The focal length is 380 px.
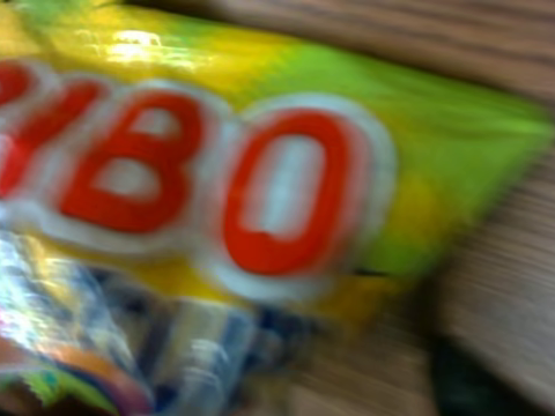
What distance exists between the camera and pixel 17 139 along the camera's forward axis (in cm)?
7.6

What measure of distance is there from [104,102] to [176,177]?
2.3cm

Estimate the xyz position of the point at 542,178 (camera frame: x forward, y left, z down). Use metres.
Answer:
(0.064, -0.048, -0.005)

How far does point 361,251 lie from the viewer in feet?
0.20

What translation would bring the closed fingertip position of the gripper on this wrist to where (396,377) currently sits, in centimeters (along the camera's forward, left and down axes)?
(1.3, -3.0, 1.5)

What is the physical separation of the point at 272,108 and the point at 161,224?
28 mm

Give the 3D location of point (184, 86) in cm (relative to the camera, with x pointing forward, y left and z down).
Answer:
(7.0, 1.7, -2.3)

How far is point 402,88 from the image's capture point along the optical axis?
0.195 feet

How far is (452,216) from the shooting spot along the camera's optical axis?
0.209 ft

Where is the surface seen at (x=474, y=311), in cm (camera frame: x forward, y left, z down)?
(8.5, -4.6, 2.4)

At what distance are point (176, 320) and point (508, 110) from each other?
0.222 feet

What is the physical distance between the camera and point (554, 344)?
0.08 meters

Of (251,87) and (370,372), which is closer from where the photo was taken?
(251,87)

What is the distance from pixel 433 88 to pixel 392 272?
32mm

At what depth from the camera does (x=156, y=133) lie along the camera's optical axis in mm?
69

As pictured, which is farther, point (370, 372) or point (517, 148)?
point (370, 372)

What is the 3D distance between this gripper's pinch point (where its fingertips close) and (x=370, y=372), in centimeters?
3.2

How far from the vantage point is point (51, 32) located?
0.08 metres

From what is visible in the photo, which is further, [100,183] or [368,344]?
[368,344]

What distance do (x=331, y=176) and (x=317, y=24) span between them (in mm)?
28

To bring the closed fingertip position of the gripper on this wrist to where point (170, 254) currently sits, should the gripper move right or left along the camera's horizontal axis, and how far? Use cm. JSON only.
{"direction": "left", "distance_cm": 2.4}

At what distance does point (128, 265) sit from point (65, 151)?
25 millimetres

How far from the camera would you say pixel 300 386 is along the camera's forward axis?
130mm

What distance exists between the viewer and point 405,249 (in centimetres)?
6.4

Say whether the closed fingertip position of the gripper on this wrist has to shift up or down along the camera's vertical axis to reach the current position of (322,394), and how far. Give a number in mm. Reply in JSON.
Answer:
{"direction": "down", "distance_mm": 29}
